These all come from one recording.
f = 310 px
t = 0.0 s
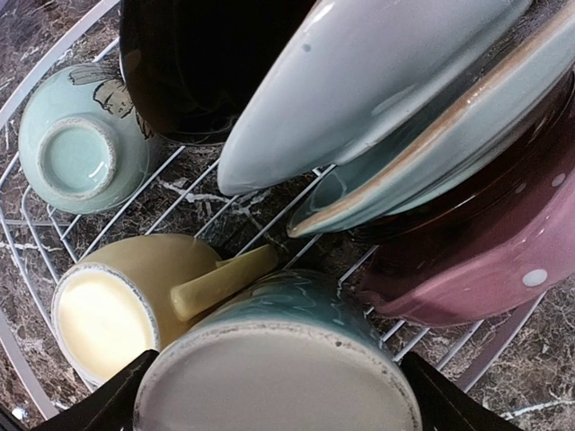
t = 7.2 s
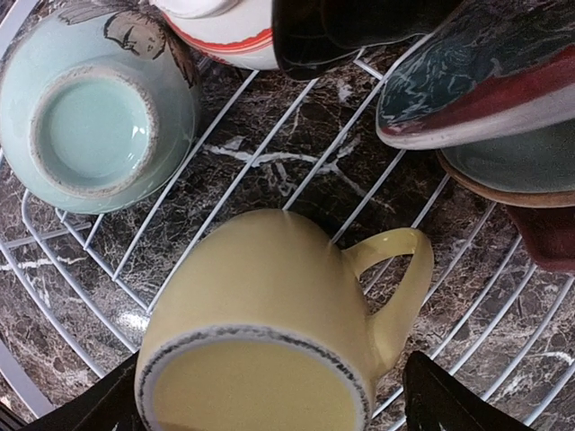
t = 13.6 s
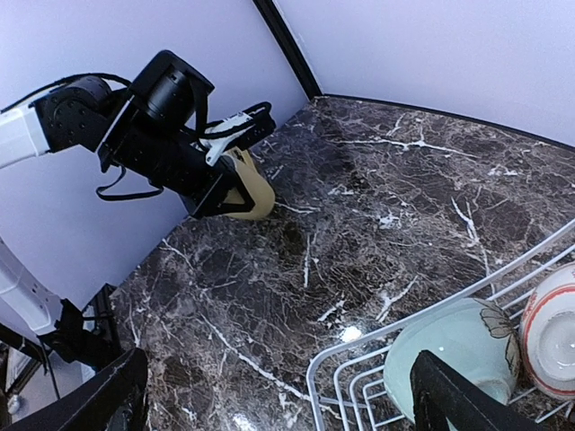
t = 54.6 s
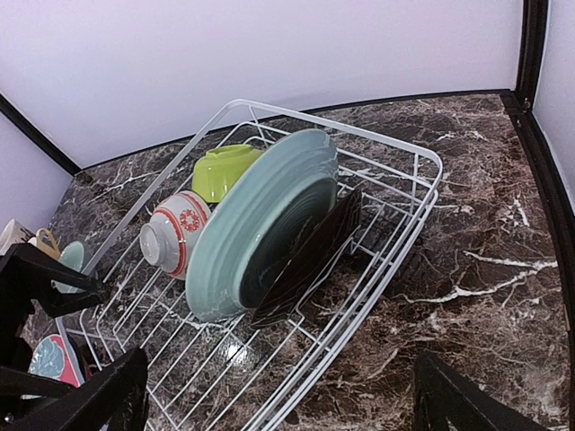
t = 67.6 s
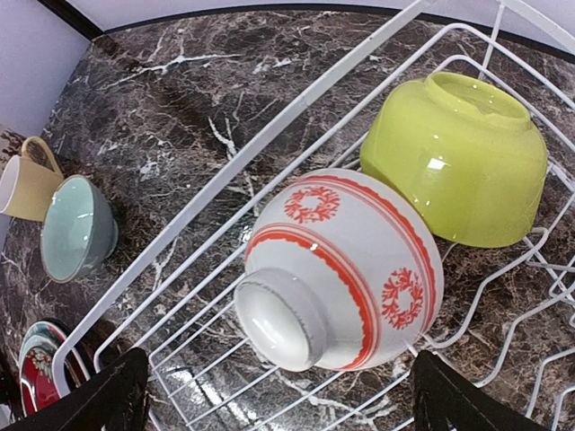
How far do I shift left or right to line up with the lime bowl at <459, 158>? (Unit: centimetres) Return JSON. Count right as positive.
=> {"right_cm": 7.8}
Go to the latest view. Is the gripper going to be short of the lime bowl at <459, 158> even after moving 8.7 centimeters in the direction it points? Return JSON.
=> {"estimate": false}
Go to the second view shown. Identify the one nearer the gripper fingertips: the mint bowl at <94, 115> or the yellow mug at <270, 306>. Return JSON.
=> {"estimate": "yellow mug"}
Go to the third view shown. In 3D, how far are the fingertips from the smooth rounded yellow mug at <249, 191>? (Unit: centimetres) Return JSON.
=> {"estimate_cm": 33.1}
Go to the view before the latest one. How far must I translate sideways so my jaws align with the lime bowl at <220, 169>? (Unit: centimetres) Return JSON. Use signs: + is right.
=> {"right_cm": -6.9}
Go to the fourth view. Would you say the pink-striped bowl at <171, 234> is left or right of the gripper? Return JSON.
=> {"estimate": "left"}
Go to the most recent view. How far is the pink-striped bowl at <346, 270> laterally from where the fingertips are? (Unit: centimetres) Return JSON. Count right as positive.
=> {"right_cm": 2.5}
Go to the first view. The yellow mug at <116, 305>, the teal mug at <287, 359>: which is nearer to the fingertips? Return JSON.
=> {"estimate": "teal mug"}
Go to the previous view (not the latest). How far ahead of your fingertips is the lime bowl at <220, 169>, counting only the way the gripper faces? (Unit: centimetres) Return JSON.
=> {"estimate_cm": 27.5}
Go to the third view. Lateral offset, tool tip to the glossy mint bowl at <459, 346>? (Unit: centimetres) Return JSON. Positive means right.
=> {"right_cm": 12.1}
